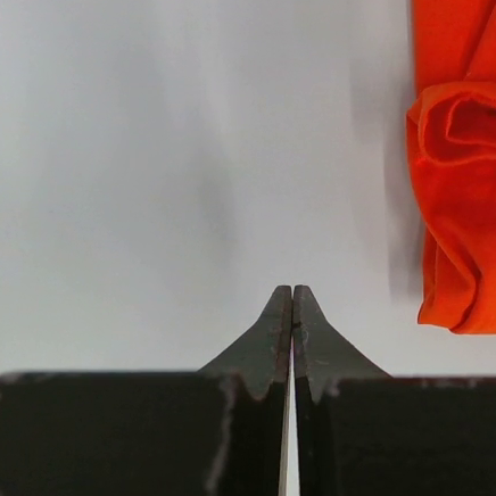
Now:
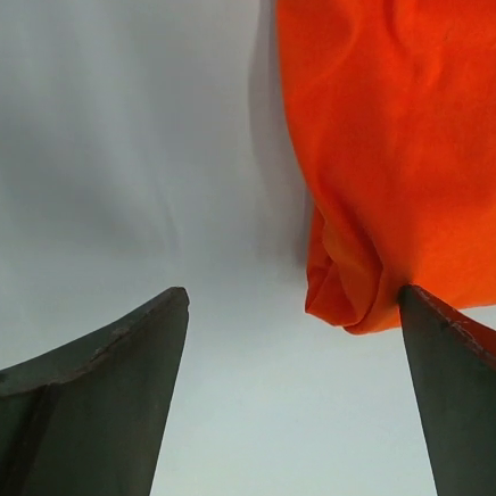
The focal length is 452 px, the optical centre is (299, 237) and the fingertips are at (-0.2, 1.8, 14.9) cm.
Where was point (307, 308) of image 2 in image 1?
[419, 318]
